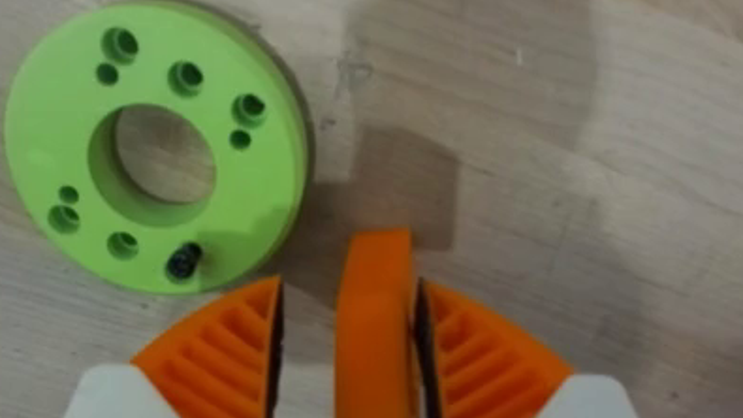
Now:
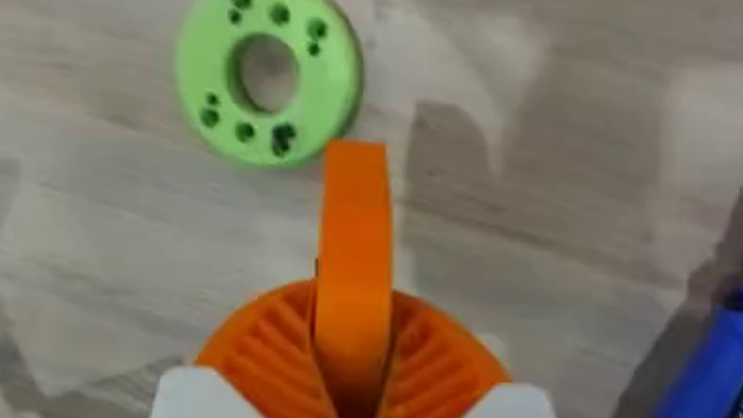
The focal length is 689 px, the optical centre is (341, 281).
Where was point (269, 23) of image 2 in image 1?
[168, 91]
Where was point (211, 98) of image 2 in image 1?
[67, 193]
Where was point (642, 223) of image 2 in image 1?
[667, 381]
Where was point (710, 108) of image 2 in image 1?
out of view
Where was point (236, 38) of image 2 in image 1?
[108, 109]
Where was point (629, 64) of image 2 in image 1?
[699, 189]
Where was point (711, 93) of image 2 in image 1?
out of view
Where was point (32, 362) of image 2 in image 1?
out of view
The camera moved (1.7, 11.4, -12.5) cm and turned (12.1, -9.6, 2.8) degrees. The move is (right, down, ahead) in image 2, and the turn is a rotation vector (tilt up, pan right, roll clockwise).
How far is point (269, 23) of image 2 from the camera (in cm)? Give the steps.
Same point in image 1: (168, 91)
Lens distortion: small
Corrected for the turn = (168, 91) rotated by (-12.1, 9.6, -2.8) degrees = (286, 250)
Disparity in y = 250 - 23 = 227 px
Pixels from centre = 250 - 281 = -31 px
Depth = (focal length · move down - pixels from centre · move ahead) / disparity = (689 · 11.4 - (-31) · (-12.5)) / 227 = (7854.6 - 387.5) / 227 = 7467.1 / 227 = 32.9 cm
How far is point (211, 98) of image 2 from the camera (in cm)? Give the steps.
Same point in image 1: (67, 193)
Lens distortion: small
Corrected for the turn = (67, 193) rotated by (-12.1, 9.6, -2.8) degrees = (194, 350)
Disparity in y = 350 - 98 = 252 px
Pixels from centre = 350 - 281 = 69 px
Depth = (focal length · move down - pixels from centre · move ahead) / disparity = (689 · 11.4 - 69 · (-12.5)) / 252 = (7854.6 - (-862.5)) / 252 = 8717.1 / 252 = 34.6 cm
